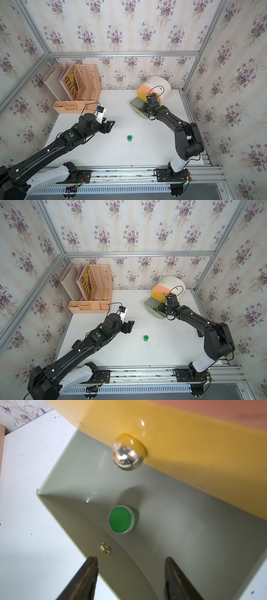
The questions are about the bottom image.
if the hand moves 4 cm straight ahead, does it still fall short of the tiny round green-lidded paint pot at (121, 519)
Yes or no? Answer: yes
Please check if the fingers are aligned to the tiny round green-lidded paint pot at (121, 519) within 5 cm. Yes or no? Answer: yes
